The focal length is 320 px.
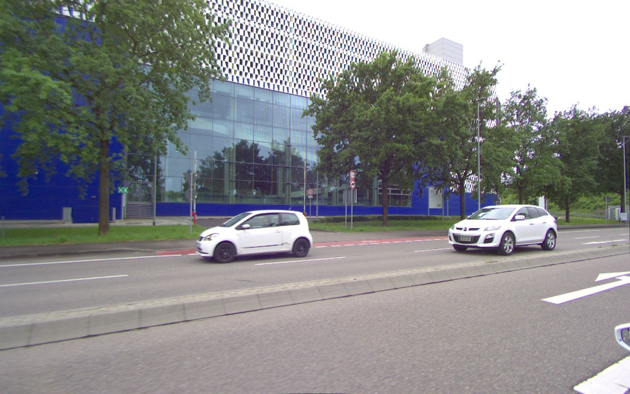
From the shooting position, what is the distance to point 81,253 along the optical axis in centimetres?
1086

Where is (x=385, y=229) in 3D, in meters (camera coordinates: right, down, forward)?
(4.42, 1.92, 21.16)

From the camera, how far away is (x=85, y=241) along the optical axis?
13000 mm

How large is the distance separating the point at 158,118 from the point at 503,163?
88.9 ft

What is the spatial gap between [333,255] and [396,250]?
2.83 meters

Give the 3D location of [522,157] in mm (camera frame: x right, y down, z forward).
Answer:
(21670, -4256, 34153)

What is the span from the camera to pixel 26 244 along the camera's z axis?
39.5ft

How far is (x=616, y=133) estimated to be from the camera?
44.2 metres

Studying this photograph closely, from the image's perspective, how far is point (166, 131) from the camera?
701 inches

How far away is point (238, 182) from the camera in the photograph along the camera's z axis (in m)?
57.7

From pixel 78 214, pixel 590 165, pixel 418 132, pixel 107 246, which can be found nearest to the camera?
pixel 107 246

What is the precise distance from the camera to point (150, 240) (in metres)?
14.3

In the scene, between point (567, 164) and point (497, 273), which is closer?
point (497, 273)

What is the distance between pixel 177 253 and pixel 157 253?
0.78m

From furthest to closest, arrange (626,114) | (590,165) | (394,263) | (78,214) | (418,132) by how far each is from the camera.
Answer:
(626,114) → (590,165) → (78,214) → (418,132) → (394,263)

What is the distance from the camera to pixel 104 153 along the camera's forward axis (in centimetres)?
1726

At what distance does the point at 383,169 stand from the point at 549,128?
67.0 feet

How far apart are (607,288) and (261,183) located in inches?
2260

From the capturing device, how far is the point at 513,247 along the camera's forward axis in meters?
10.7

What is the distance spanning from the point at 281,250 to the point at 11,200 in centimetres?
2815

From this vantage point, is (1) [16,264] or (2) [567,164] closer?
(1) [16,264]

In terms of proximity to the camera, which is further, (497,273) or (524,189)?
(524,189)

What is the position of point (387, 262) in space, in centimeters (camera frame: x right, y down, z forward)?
(185, 160, 848)
